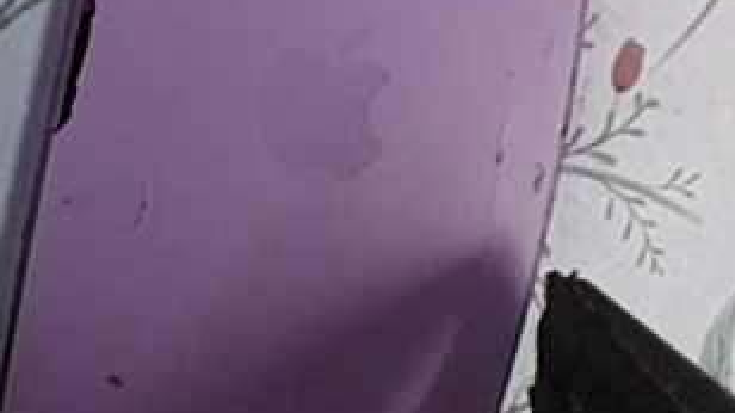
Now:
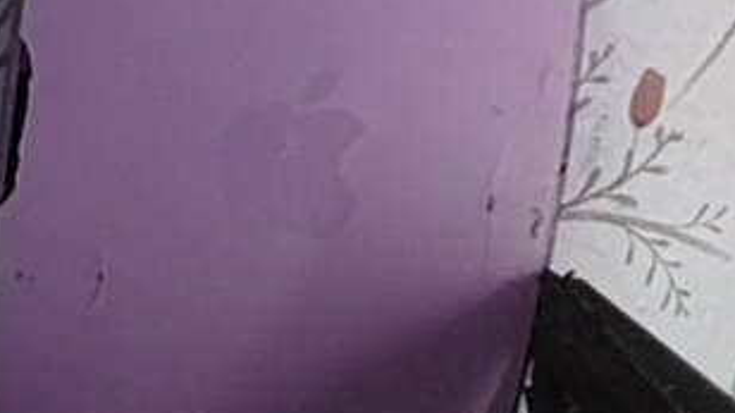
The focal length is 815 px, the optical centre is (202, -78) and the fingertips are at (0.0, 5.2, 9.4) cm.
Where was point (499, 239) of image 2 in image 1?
[506, 190]
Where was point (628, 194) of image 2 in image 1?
[608, 153]
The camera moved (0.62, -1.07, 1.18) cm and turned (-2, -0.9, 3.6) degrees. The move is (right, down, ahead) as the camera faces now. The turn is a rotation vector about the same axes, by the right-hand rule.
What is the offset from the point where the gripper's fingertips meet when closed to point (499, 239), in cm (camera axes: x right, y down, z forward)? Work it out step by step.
Same point in image 1: (506, 190)
Lens distortion: too large to triangulate
Estimated depth ≈ 9.6 cm
Right of the camera ≈ 3.9 cm
Down from the camera ≈ 4.2 cm
From the fingertips = (right, down, depth) - fingertips = (3.9, 4.2, 9.6) - (0.0, 5.2, 9.4) = (3.9, -1.0, 0.2) cm
Between the fingers? maybe
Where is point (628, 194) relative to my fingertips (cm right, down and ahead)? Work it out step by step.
Same point in image 1: (608, 153)
Lens distortion: too large to triangulate
Estimated depth ≈ 9.9 cm
Right of the camera ≈ 5.9 cm
Down from the camera ≈ 3.8 cm
From the fingertips = (right, down, depth) - fingertips = (5.9, 3.8, 9.9) - (0.0, 5.2, 9.4) = (5.9, -1.4, 0.5) cm
Between the fingers? no
